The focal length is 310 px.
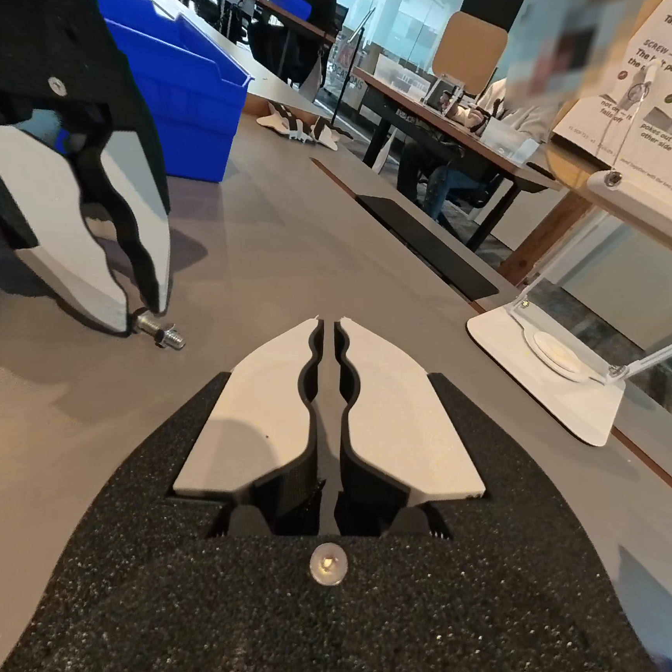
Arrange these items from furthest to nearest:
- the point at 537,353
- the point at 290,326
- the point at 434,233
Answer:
the point at 434,233 → the point at 537,353 → the point at 290,326

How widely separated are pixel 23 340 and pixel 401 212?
530mm

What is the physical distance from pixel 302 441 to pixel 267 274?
0.727ft

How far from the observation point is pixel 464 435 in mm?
74

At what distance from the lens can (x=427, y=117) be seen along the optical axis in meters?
1.605

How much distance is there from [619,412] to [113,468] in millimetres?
478

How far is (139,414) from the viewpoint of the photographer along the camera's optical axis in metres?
0.151

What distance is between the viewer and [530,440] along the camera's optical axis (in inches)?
10.31

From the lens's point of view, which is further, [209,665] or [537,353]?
[537,353]

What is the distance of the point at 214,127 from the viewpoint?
11.84 inches

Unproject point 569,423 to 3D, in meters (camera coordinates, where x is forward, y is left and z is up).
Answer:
(0.296, -0.219, -0.083)

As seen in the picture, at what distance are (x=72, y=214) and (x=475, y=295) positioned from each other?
1.384 ft

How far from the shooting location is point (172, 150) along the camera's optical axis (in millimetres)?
299

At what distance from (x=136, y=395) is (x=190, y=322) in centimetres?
6.1

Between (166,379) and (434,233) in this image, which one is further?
(434,233)

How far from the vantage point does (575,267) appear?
3154mm

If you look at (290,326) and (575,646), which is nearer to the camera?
(575,646)

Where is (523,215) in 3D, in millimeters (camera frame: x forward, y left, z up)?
(3423, -1985, 1261)

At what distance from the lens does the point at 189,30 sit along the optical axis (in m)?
0.371

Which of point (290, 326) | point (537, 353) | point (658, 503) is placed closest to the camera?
point (290, 326)

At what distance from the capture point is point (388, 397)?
85mm

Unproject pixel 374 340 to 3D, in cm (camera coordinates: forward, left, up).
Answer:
(10.9, -1.3, -0.2)

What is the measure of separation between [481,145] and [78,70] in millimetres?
1706
